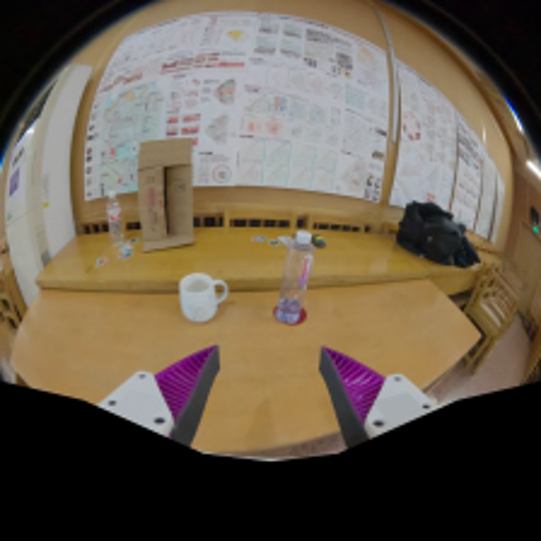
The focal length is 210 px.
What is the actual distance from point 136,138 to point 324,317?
3.550 feet

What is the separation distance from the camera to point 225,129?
2.515ft

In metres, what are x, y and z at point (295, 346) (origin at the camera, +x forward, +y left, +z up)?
(0.472, -0.059, -0.180)

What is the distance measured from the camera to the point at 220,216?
0.985 metres

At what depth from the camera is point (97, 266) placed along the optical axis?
0.558 m

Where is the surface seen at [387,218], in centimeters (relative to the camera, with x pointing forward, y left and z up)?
(117.6, -74.6, 32.7)

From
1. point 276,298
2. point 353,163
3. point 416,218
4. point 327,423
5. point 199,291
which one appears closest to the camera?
point 327,423

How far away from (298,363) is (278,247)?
486mm

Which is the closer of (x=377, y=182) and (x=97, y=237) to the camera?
(x=97, y=237)

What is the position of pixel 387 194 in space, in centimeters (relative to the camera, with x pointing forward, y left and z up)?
(107.8, -70.6, 45.6)

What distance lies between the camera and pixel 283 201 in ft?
3.313

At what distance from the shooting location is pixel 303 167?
0.929 meters

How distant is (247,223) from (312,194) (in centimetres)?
36.4

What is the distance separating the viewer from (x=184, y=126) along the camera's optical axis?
28.28 inches

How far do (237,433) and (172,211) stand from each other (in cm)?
79.3

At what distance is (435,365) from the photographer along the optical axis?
40.6cm

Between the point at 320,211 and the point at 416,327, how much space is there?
2.454ft

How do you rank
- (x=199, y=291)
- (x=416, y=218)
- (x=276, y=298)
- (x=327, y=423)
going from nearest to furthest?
1. (x=327, y=423)
2. (x=199, y=291)
3. (x=276, y=298)
4. (x=416, y=218)

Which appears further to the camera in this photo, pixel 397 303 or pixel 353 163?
pixel 353 163

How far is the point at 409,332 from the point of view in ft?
1.740

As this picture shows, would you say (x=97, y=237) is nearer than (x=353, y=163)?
Yes

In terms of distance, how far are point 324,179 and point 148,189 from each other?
81.5 centimetres

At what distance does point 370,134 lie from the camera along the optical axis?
873 mm
